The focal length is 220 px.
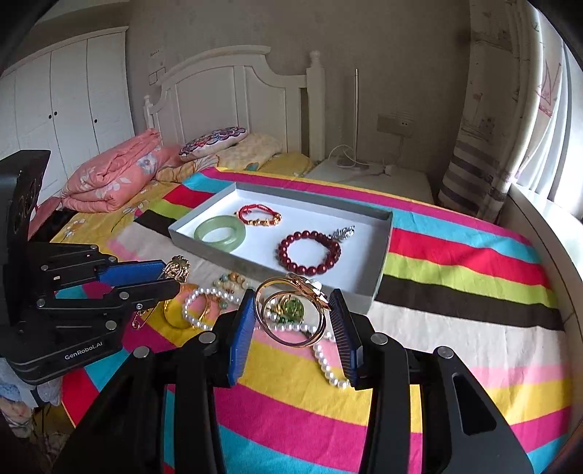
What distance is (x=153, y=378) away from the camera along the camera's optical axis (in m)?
0.056

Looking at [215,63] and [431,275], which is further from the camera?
[215,63]

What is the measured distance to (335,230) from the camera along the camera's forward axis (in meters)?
0.322

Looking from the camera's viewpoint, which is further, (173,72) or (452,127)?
(173,72)

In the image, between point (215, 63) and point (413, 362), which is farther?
point (215, 63)

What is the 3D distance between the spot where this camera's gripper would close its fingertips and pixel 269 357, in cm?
8.8

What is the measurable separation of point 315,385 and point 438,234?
0.969ft

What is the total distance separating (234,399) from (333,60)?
120.4cm

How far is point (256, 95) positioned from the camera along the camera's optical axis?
1.021m

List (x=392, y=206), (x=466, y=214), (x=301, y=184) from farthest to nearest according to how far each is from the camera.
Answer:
1. (x=466, y=214)
2. (x=301, y=184)
3. (x=392, y=206)

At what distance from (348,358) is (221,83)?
56.87 inches

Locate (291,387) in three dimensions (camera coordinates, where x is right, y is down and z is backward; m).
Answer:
(-0.002, 0.121, -0.159)

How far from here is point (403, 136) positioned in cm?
88.4

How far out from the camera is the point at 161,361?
66mm

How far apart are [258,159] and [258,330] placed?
91.7 cm

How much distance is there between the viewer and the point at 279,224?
0.342 metres

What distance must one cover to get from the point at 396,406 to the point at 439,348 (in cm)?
3.5

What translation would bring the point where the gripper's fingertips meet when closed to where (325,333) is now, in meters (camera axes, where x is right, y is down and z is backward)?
(0.029, 0.048, -0.064)

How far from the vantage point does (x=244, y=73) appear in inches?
37.82

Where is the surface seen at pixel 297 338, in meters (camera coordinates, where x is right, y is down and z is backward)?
(0.004, 0.090, -0.197)

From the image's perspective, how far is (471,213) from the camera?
0.601 m

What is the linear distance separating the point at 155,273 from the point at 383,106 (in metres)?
1.082

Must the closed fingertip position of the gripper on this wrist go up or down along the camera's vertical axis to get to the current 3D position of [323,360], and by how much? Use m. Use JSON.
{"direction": "down", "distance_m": 0.066}

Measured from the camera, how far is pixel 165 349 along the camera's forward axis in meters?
0.182

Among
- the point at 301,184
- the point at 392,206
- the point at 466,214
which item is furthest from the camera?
the point at 466,214

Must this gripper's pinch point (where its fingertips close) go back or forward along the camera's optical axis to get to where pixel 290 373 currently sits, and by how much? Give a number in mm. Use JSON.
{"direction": "forward", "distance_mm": 40}

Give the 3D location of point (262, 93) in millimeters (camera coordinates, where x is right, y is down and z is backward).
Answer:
(-165, -788, -1002)
